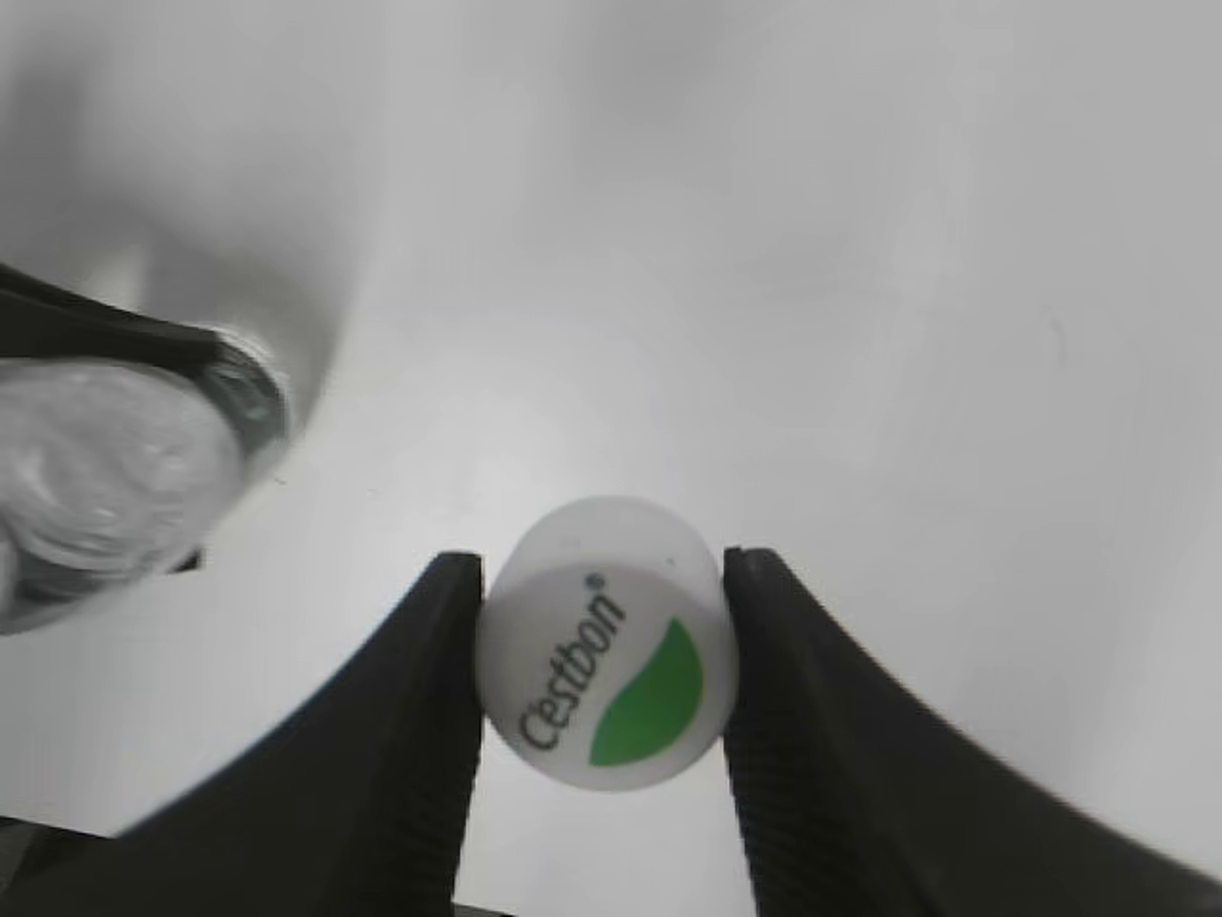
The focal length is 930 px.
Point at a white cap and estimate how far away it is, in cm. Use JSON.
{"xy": [604, 639], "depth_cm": 9.9}
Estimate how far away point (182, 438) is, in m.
0.207
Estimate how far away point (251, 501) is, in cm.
30.6
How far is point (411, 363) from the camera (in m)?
0.301
